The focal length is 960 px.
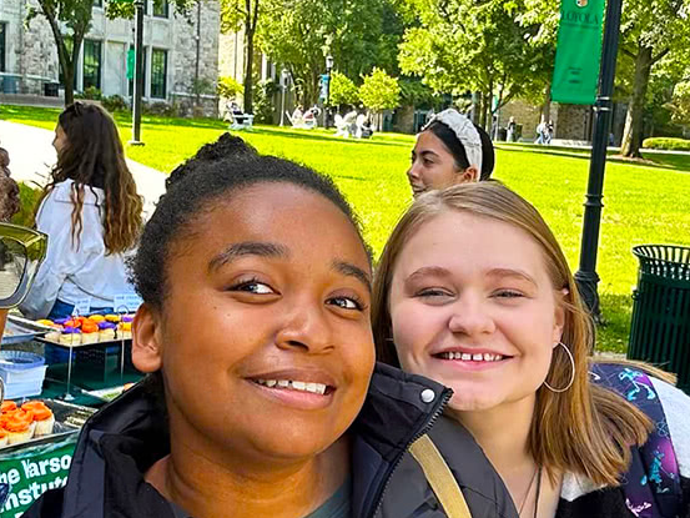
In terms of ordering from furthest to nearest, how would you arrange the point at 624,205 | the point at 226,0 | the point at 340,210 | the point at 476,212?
1. the point at 226,0
2. the point at 624,205
3. the point at 476,212
4. the point at 340,210

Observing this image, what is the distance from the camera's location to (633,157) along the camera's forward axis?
4398cm

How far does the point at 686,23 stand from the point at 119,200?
26203mm

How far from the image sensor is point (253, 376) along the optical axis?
170 cm

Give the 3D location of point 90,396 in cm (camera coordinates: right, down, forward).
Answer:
(-133, 72, 500)

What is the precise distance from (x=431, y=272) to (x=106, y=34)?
2332 inches

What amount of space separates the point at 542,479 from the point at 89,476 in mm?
1175

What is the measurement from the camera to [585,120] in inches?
2515

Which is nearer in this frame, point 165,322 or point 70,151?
point 165,322

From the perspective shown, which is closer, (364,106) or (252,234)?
(252,234)

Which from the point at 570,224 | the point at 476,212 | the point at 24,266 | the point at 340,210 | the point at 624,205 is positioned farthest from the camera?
the point at 624,205

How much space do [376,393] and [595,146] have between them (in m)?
7.94

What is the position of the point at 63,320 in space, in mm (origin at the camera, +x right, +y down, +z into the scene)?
(-1677, 368, 5715)

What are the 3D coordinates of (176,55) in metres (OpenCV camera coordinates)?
(-10.31, -12.43, 59.70)

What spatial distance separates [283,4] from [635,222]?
40.9 metres

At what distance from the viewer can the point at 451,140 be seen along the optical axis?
23.4 ft

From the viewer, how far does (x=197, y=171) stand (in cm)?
204

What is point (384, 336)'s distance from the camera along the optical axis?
243 centimetres

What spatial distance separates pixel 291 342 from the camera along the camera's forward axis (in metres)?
1.72

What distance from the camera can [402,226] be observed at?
8.27 ft

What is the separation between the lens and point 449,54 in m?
48.2

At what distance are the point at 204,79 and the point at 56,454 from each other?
56.4 m

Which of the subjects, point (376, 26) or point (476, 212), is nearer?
point (476, 212)
